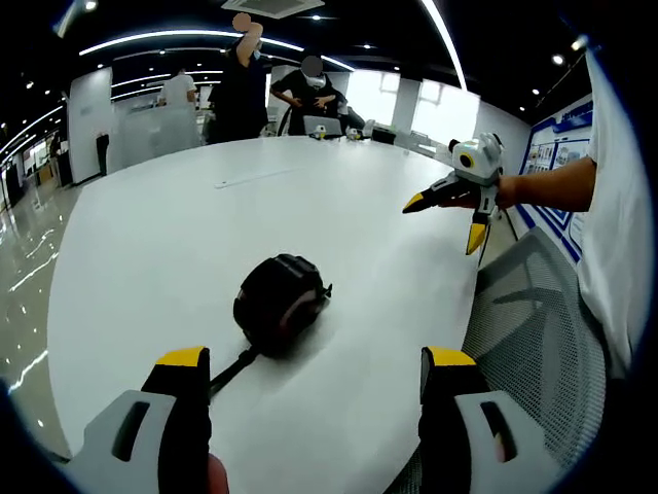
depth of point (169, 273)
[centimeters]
Approx. 24.4 cm.
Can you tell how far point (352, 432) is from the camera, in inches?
Approx. 5.4 in.
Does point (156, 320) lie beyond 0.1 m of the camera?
Yes.
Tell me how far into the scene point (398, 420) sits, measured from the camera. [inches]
Approx. 5.8 in.
